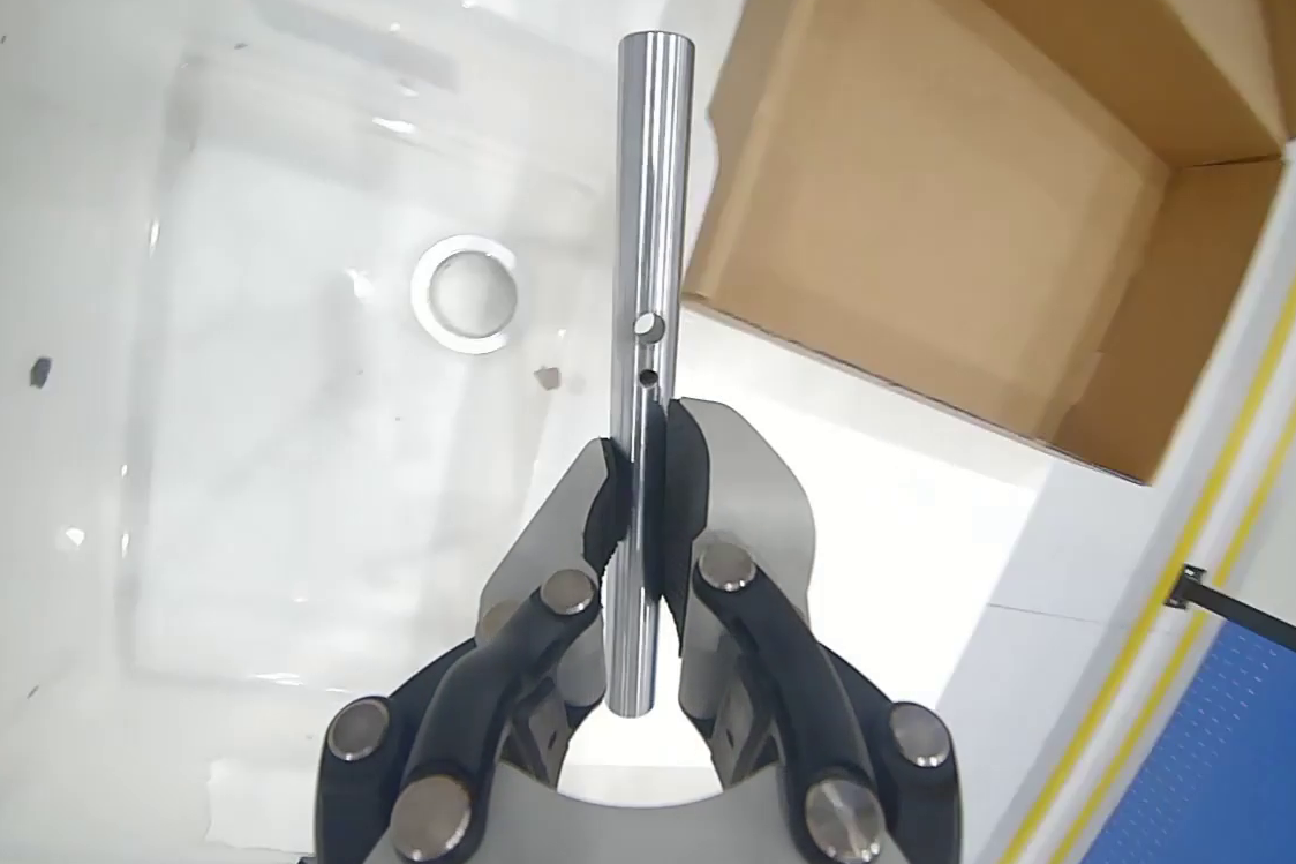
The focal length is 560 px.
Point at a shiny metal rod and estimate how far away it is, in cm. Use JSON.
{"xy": [653, 186], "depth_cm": 10.4}
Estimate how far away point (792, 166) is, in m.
0.273
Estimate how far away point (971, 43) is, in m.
0.284
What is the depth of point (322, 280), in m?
0.231
